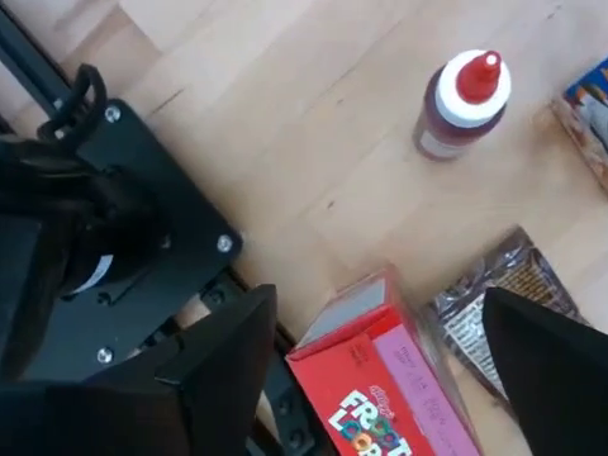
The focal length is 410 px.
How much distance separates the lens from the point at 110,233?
208mm

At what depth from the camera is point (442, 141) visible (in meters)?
0.19

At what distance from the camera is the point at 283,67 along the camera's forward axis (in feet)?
0.87

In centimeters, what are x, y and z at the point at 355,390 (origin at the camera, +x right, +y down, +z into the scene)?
(1.8, 5.5, 13.7)

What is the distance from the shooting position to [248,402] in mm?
88

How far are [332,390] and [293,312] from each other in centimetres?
12.9

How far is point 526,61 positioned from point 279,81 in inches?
5.97

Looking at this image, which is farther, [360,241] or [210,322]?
[360,241]

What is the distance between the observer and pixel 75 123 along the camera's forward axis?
26.4 cm

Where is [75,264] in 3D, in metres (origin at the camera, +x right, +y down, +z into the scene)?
(-0.089, 0.014, 0.169)

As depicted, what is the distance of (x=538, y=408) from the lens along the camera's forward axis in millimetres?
78

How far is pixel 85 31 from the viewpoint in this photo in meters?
0.29

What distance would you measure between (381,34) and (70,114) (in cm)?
19.8

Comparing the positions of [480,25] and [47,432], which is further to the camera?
[480,25]

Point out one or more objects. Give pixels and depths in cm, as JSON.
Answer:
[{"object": "red cereal box", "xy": [378, 381], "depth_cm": 13.5}, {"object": "brown foil packet", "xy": [523, 270], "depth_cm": 23.5}]

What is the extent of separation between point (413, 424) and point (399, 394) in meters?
0.01

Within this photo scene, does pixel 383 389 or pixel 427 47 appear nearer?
pixel 383 389

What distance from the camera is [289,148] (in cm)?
26.5
